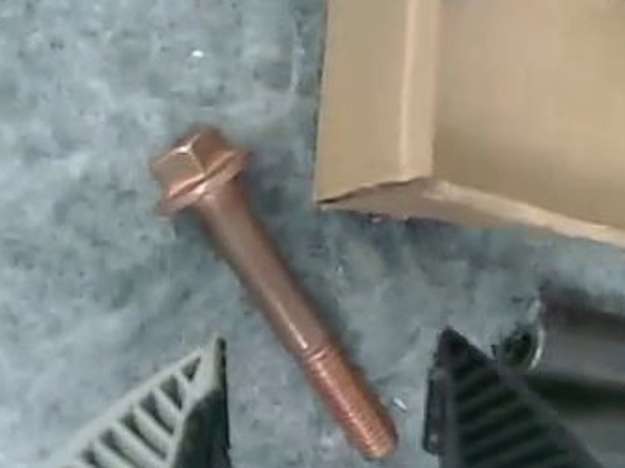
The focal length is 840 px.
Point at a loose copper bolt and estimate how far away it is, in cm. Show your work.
Pixel: (273, 288)
Endpoints: (180, 139), (334, 420)
Apparent size = √((334 - 180)² + (420 - 139)²) = 320 px
Real size ≈ 6.4 cm
Distance = focal length × real size / apparent size = 840 × 6.4 / 320 = 16.8 cm
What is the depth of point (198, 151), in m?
0.15
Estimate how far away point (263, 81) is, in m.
0.17
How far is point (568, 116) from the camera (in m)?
0.19
